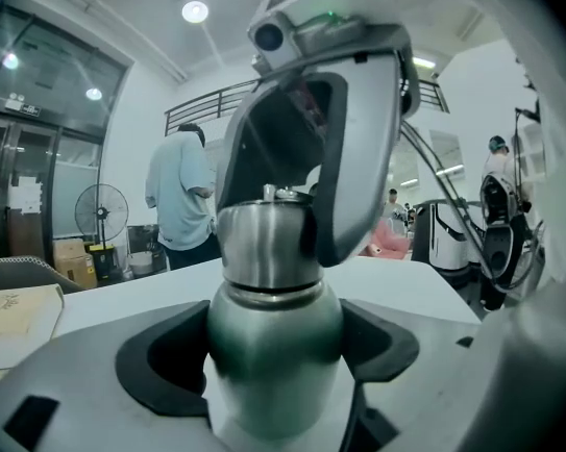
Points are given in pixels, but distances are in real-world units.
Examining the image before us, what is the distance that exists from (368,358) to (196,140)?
94.7 centimetres

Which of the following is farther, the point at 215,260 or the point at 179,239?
the point at 179,239

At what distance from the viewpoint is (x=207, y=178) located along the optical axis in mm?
708

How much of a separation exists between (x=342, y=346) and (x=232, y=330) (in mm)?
66

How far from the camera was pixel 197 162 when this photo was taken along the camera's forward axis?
67.0 centimetres

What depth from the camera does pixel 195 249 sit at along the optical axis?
765 millimetres

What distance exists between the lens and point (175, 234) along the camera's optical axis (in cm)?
71.1

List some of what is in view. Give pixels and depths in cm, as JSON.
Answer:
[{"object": "travel cup", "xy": [275, 322], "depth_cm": 6.1}]

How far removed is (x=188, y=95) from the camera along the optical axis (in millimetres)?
2698

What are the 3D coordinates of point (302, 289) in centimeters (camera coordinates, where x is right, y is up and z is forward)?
(0.9, -2.8, 6.8)

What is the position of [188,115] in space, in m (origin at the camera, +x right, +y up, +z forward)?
(-2.061, 2.502, 2.703)

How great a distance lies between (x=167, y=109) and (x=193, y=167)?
4.079 meters

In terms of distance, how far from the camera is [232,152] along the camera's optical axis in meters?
0.076

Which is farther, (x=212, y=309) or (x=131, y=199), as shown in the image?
(x=131, y=199)

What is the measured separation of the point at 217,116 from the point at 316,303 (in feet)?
11.844

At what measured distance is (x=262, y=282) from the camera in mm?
63

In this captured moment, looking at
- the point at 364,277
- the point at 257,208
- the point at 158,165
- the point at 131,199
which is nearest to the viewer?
the point at 257,208

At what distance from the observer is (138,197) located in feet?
7.622
